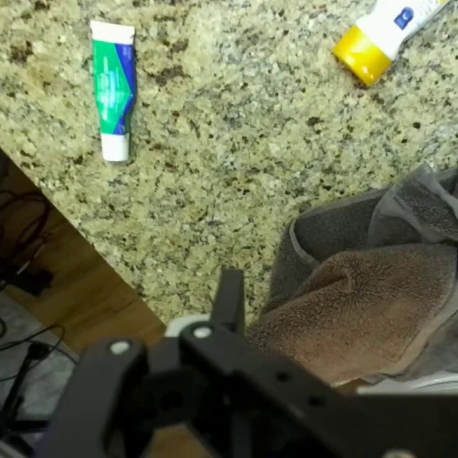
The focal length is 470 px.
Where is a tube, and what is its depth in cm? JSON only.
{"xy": [112, 37], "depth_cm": 39.4}
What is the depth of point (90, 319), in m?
1.704
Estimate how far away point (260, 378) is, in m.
0.090
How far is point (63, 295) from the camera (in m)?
1.661
